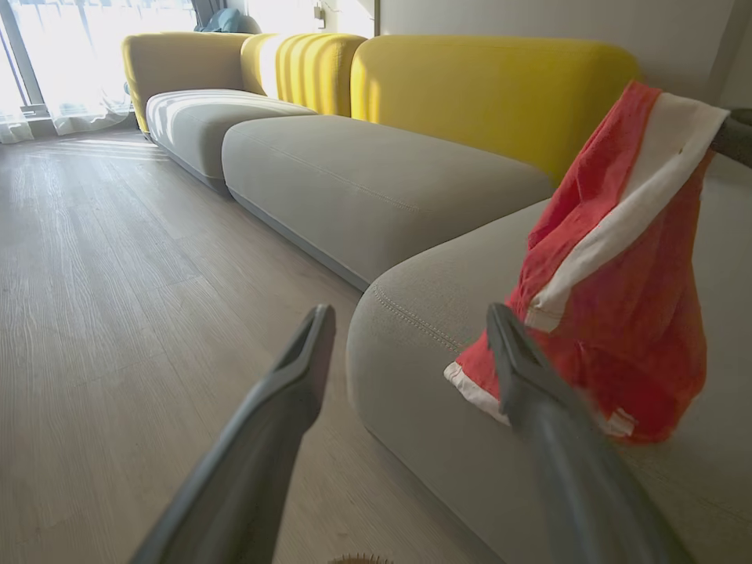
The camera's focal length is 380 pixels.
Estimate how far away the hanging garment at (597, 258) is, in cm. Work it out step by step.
Actual size ~ 10.3 cm
Endpoints: (526, 253), (692, 267)
Size in the image = sqrt((692 - 526)**2 + (267 - 253)**2) = 167 px
Depth = focal length * actual size / size in the image = 380 * 10.3 / 167 = 23.4 cm
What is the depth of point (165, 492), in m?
0.594
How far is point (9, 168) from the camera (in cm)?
205.1
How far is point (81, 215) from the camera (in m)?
1.532
